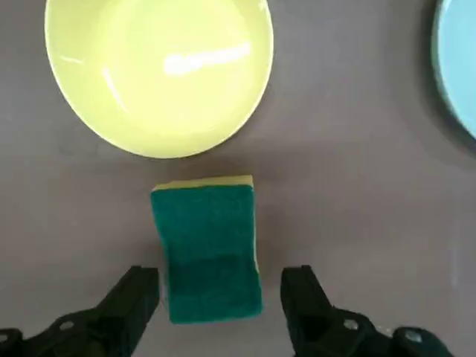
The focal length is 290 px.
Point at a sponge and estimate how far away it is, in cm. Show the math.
Pixel: (207, 251)
Endpoints: (200, 180), (214, 321)
Apparent size = √((214 − 200)² + (321 − 180)²) = 142 px
Physical size ≈ 9.9 cm
Distance = focal length × physical size ÷ apparent size = 290 × 9.9 ÷ 142 = 20.2 cm
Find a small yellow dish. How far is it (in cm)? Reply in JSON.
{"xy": [158, 71], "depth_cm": 19.0}
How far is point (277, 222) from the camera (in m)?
0.221
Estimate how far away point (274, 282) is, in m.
0.234
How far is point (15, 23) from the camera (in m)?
0.186
